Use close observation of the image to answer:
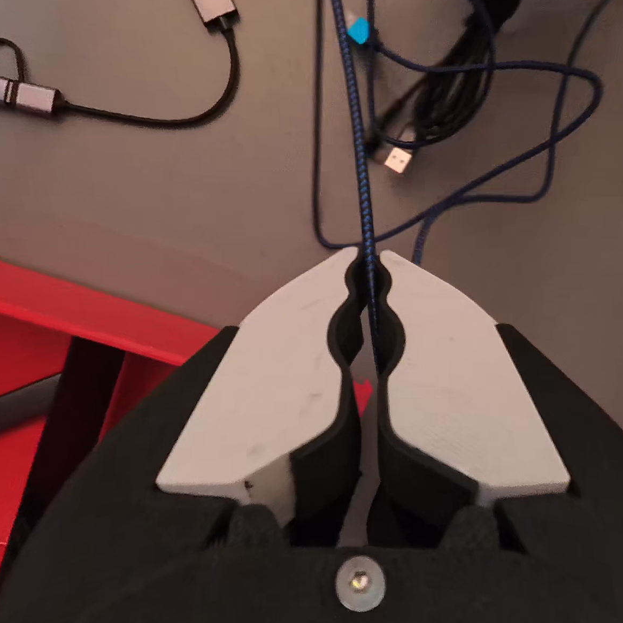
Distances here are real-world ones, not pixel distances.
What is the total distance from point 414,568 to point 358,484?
0.285 m

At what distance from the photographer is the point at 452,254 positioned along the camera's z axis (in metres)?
0.282

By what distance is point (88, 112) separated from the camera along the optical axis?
271mm

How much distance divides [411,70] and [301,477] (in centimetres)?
26.9

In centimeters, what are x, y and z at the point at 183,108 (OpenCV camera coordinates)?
(-7.6, -12.6, 27.1)

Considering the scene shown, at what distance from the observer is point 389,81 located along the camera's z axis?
26.1 cm

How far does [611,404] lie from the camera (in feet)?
0.982

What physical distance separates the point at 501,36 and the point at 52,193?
299mm

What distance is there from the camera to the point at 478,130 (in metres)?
0.264

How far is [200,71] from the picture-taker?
0.266 m

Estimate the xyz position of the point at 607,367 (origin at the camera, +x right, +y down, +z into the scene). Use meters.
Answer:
(0.220, 0.040, 0.293)

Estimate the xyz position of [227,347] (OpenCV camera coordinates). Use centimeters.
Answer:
(-1.6, 0.7, 9.4)

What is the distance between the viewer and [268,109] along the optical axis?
0.882ft

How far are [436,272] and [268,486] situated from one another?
9.52 inches

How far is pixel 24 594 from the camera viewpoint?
61 millimetres

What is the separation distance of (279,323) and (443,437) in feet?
0.144

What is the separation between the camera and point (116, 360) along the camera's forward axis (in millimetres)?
290
